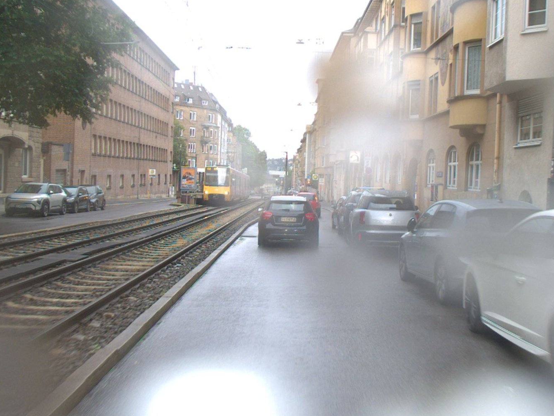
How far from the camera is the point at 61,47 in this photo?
78.2 feet

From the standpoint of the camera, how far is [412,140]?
115 ft

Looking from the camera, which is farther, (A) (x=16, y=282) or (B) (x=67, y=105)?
(B) (x=67, y=105)

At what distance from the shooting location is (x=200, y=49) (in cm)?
2052

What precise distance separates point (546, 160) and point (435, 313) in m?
10.3

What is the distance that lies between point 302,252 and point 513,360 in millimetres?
11503

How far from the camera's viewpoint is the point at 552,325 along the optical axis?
5.52m

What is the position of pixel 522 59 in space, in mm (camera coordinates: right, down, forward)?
(6395, -3691, 17257)

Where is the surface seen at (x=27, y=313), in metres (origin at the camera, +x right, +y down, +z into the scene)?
(-3.24, 1.31, 8.90)

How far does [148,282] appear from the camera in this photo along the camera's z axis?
11.5m

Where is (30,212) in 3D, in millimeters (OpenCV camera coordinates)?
(-11679, 186, 32351)

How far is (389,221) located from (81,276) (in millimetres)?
7816

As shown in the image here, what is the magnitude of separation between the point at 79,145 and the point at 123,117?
15.7 metres

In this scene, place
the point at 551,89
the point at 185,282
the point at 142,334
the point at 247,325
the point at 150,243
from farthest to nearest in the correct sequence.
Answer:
the point at 150,243
the point at 551,89
the point at 185,282
the point at 247,325
the point at 142,334

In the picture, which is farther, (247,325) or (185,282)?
(185,282)

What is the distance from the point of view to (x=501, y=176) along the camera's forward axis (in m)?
21.2

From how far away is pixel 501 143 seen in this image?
21.1m

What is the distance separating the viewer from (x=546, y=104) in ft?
57.5

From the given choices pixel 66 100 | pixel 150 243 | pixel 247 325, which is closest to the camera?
pixel 247 325

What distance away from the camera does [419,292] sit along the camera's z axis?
414 inches

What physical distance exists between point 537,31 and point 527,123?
3.37 meters

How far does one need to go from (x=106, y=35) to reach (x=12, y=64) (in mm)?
3483

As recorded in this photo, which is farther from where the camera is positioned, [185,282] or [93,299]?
[185,282]
